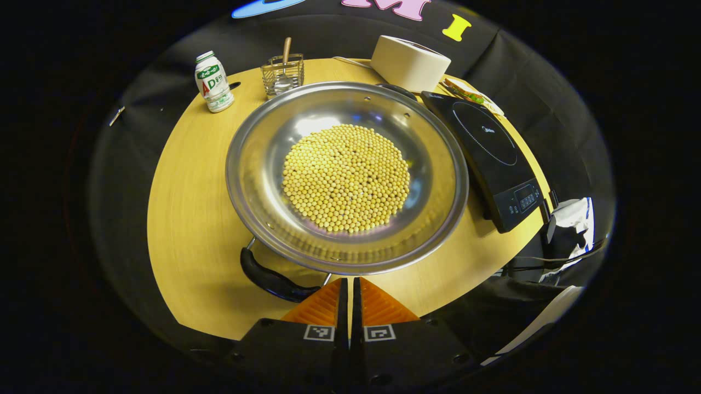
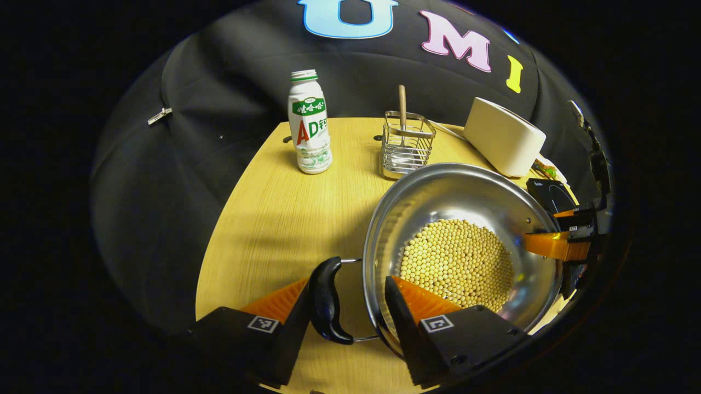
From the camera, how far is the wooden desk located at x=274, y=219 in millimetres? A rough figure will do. 223 millimetres.
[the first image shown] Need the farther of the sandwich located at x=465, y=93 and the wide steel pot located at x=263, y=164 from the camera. The sandwich.
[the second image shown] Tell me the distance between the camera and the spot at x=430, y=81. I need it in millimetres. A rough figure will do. 462 millimetres.
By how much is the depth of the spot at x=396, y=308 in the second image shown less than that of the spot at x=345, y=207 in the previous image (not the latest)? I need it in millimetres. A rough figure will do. 116 millimetres.
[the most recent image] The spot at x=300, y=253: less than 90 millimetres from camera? No.
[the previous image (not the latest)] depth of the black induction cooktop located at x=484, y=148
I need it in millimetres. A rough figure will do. 252 millimetres.
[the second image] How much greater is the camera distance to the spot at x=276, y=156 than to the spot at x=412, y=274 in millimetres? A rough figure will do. 163 millimetres.
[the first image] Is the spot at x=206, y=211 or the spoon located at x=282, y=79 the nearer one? The spot at x=206, y=211.
